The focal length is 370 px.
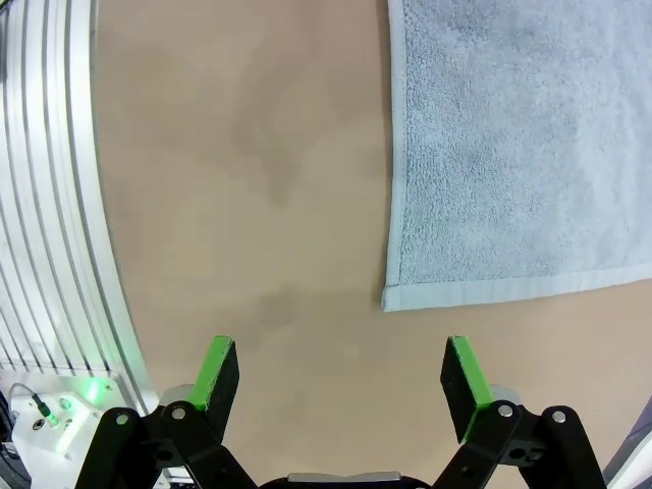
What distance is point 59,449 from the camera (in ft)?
1.012

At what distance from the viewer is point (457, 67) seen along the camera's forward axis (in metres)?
0.176

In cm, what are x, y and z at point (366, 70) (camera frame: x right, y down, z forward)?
(2.0, -9.3, 17.4)

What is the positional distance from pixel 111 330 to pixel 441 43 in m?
0.413

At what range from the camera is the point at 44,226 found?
312 mm

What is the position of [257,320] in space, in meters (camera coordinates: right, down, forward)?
(-0.042, 0.041, 0.219)

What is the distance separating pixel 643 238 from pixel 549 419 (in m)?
0.266

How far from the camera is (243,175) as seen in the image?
0.612 ft

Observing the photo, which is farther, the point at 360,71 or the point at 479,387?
the point at 360,71

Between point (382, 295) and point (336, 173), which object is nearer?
point (336, 173)

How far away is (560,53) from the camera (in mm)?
176

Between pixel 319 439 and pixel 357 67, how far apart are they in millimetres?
258

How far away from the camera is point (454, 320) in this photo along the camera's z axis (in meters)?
0.236

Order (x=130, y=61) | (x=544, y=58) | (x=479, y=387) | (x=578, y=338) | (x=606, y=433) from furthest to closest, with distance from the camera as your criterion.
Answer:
1. (x=606, y=433)
2. (x=578, y=338)
3. (x=544, y=58)
4. (x=130, y=61)
5. (x=479, y=387)

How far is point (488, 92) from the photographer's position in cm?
18.3

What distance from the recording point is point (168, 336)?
216 millimetres

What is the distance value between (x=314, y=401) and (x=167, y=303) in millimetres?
122

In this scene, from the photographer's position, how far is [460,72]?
6.99 inches

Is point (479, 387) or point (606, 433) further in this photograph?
point (606, 433)

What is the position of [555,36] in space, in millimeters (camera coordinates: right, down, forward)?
(143, -136, 171)

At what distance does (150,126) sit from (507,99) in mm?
199

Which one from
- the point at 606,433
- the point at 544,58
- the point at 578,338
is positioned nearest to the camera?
the point at 544,58

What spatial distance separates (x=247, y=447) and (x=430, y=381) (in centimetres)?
15.2
